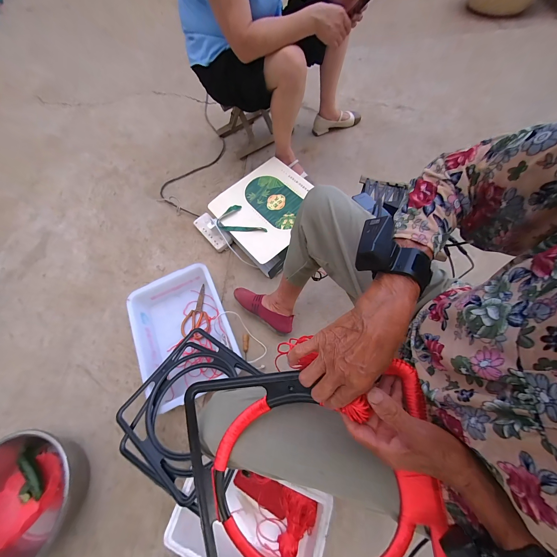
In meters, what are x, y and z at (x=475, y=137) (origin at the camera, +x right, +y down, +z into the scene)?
(1.033, -0.737, 1.278)

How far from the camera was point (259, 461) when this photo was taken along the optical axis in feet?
1.16

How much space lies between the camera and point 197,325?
87.8 centimetres

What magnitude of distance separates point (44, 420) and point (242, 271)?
796 mm

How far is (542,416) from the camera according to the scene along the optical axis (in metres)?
0.18

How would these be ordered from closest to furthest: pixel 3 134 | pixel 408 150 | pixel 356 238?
pixel 356 238, pixel 408 150, pixel 3 134

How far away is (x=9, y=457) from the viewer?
2.310 ft

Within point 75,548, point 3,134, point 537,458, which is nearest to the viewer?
point 537,458

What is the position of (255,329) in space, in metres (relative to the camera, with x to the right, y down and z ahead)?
(-0.081, 0.176, 0.847)

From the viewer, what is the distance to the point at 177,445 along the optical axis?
73.3 centimetres

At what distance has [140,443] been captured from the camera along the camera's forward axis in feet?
2.08

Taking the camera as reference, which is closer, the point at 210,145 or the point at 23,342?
the point at 23,342

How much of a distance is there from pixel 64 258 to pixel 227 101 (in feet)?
3.02

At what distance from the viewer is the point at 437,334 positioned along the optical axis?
0.33 meters

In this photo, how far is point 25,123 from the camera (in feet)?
4.79

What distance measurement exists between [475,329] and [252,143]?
1.25 m

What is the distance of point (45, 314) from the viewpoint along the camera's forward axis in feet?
3.22

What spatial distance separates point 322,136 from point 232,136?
46.1cm

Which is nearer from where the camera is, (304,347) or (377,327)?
(377,327)

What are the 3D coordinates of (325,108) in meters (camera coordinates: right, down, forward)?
(0.211, -0.755, 1.089)

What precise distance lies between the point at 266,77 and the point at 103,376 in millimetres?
1130

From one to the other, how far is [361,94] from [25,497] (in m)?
2.02

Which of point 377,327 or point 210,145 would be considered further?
point 210,145
